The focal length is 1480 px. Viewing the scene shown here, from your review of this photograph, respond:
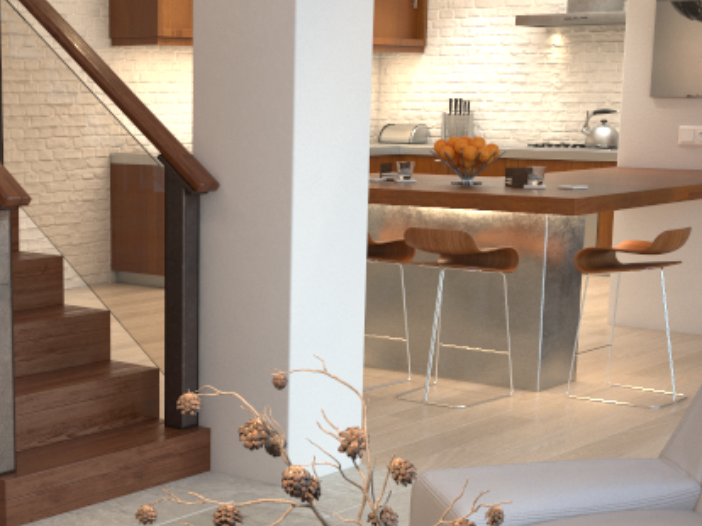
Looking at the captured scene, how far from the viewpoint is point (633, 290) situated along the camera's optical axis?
8900 millimetres

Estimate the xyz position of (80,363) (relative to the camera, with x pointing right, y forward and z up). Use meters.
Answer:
(-1.00, 5.42, -0.37)

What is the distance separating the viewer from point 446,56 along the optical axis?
41.5ft

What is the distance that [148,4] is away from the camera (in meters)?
10.0

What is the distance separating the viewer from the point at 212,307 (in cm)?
524

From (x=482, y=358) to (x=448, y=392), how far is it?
1.00 ft

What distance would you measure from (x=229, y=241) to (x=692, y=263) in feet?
13.8

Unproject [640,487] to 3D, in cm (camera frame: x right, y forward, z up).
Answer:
(65, 346, -52)

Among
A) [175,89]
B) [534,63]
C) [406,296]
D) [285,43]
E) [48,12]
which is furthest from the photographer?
[534,63]

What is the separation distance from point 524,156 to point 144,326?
6.65 m

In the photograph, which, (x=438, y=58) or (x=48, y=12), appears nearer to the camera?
(x=48, y=12)

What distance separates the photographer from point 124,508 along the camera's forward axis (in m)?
4.79

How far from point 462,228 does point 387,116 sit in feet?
19.8

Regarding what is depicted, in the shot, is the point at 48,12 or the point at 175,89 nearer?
the point at 48,12

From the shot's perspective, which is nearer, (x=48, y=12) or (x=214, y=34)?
(x=214, y=34)

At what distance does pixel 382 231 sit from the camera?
7329 millimetres

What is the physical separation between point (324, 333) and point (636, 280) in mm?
4049

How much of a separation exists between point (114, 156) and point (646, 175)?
354cm

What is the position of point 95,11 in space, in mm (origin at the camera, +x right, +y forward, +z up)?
(-1745, 10154, 1717)

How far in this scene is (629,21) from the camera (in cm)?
880

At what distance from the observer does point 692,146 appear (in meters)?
8.65

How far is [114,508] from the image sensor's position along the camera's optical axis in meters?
4.78

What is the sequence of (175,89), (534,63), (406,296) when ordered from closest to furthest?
(406,296) → (175,89) → (534,63)
